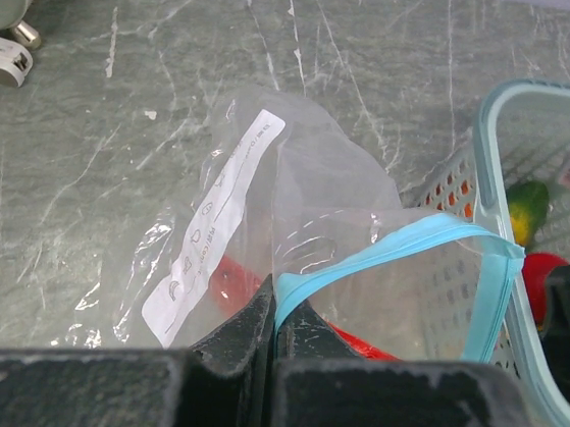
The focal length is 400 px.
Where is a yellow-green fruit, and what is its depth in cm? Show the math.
Location: (527, 198)
Edge pixels: (525, 183), (534, 235)
Span in pixels = √((534 − 525)² + (235 − 183)²) = 53 px
Real span ≈ 5.9 cm
Depth = focal length × real span / span in pixels = 400 × 5.9 / 53 = 44.5 cm
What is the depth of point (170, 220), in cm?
40.0
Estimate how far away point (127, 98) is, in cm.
43.5
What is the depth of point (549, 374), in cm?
24.8
